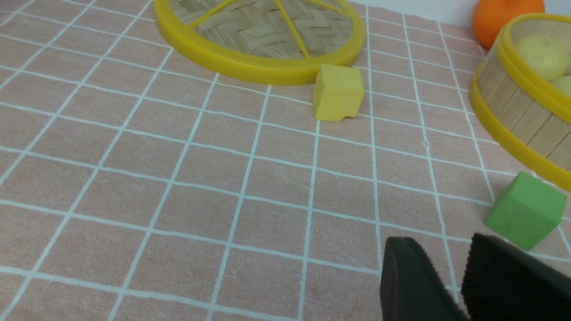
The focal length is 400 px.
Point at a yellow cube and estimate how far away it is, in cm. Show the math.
Position in the image: (340, 88)
Edge pixels: (335, 121), (341, 66)
Size in the image = sqrt((341 - 335)^2 + (121 - 66)^2) = 55 px
Physical size ≈ 4.7 cm
Distance from the camera = focal length * physical size / size in the image = 400 * 4.7 / 55 = 34.2 cm
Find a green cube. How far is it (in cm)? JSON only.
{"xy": [526, 213], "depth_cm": 27.5}
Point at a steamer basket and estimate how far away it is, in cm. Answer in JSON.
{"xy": [522, 108], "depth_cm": 34.3}
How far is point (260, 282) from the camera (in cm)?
23.0
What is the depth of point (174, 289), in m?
0.217
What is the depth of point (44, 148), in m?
0.266
